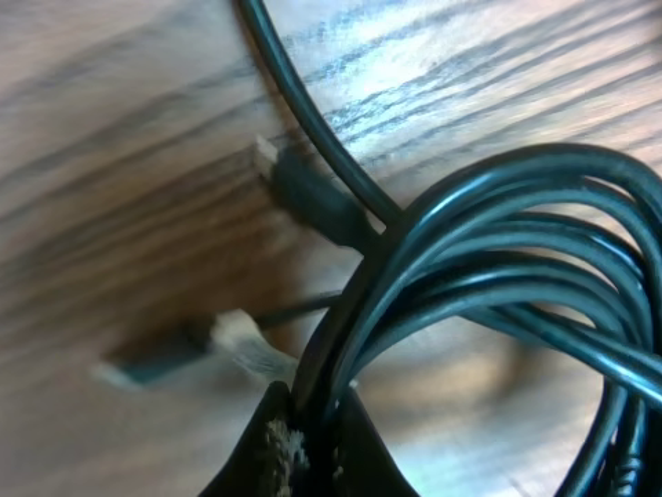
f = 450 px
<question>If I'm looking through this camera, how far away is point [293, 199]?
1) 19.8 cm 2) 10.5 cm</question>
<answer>2</answer>
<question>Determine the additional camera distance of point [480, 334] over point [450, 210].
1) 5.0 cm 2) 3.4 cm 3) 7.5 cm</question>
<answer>2</answer>
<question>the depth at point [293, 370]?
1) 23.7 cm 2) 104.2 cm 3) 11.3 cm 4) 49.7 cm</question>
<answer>3</answer>
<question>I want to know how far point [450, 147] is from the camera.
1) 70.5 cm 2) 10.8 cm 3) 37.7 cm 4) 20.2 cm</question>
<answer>2</answer>
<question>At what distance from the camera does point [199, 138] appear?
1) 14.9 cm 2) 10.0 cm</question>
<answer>2</answer>
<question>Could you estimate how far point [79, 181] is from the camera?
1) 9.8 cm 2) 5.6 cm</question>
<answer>1</answer>
